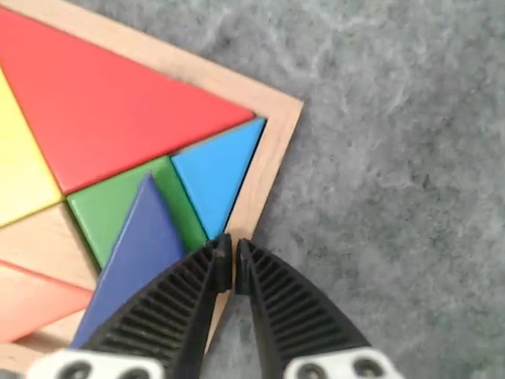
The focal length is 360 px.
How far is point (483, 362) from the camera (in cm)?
14.7
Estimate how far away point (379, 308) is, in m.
0.142
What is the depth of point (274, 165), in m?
0.126
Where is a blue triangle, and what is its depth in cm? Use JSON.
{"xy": [211, 169], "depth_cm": 12.4}
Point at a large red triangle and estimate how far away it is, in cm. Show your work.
Pixel: (104, 114)
Edges: (72, 191), (127, 59)
Size in the image = sqrt((127 - 72)^2 + (191 - 59)^2) = 143 px
Physical size ≈ 4.7 cm
Depth = focal length * physical size / size in the image = 360 * 4.7 / 143 = 11.8 cm
